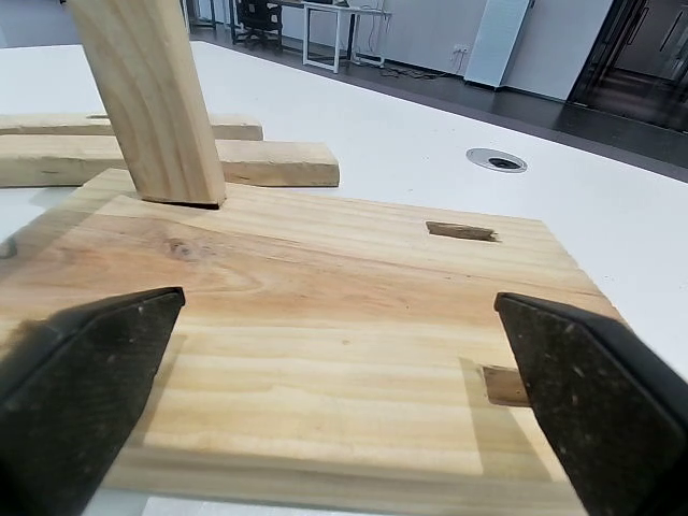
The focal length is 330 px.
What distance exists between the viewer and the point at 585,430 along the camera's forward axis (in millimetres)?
64

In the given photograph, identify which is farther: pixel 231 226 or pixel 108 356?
pixel 231 226

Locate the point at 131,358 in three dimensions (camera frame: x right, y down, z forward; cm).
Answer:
(-4.9, 1.9, 7.6)

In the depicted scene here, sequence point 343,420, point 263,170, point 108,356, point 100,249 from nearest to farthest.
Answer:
point 108,356 → point 343,420 → point 100,249 → point 263,170

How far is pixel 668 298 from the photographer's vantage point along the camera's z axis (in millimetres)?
179

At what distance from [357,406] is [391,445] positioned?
1.4 cm

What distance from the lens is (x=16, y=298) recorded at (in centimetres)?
11.1

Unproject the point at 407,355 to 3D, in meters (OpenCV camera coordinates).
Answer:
(0.022, 0.027, 0.110)

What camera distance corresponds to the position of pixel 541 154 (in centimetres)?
35.1

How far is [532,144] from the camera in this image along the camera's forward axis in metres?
0.37

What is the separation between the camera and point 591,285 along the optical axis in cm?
15.3

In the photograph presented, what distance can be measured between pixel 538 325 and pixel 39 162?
0.875 ft

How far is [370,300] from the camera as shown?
12.8 cm

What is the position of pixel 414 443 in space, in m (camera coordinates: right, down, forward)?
(0.020, 0.046, 0.089)

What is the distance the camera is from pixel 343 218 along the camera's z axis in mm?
173

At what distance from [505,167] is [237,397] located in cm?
32.0

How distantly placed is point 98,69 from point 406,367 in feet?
0.56

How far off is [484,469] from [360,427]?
1.35 inches

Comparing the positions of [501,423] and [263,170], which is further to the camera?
[263,170]

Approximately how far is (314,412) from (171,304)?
49 mm

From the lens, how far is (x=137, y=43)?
129mm

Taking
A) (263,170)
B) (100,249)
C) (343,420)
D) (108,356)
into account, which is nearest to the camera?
(108,356)

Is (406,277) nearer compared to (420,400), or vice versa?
(420,400)
